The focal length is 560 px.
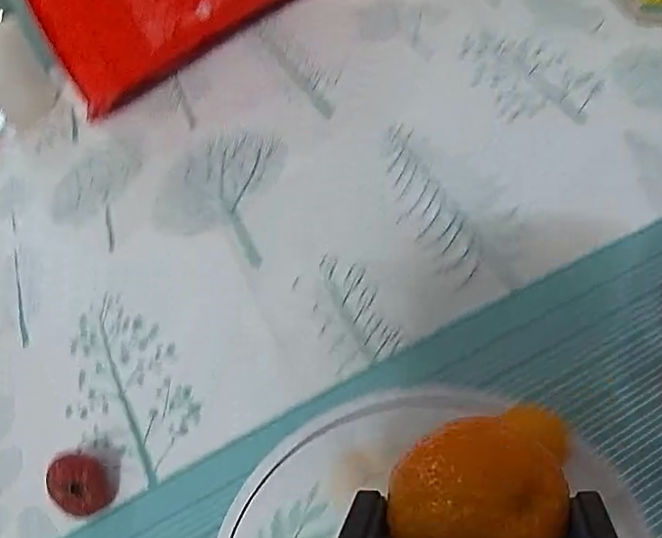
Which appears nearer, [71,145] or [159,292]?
[159,292]

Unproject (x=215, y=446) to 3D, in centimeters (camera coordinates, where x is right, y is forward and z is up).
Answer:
(-5.9, 25.6, -8.2)

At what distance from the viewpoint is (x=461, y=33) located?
404mm

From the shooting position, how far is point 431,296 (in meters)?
0.275

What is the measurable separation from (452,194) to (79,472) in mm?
247

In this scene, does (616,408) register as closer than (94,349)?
Yes

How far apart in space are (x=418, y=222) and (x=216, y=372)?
0.438 ft

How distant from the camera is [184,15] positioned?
16.49 inches

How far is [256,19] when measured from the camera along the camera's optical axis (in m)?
0.478

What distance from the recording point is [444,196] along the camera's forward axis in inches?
12.20

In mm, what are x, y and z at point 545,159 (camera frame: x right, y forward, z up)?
(125, 313, 69)

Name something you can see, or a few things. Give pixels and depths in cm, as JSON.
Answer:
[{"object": "big orange", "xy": [479, 508], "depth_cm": 9.2}, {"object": "desk", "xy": [293, 134], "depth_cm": 36.8}]

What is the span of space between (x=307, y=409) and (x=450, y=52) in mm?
282

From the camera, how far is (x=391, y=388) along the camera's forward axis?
0.827 feet

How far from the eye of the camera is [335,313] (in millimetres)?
282

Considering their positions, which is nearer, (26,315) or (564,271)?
(564,271)

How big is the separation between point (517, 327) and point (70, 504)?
23.6 cm

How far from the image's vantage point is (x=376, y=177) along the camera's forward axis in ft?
1.079
